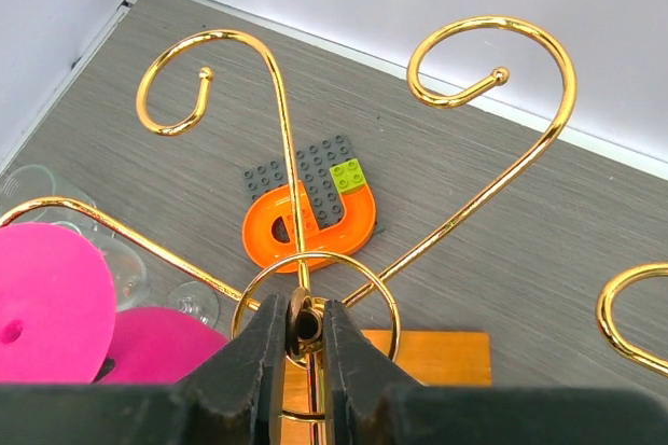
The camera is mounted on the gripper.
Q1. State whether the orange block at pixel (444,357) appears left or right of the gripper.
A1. right

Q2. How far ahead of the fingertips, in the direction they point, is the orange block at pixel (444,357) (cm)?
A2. about 12.1 cm

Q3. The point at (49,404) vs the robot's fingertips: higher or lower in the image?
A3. lower

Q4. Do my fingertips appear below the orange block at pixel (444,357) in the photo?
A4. no

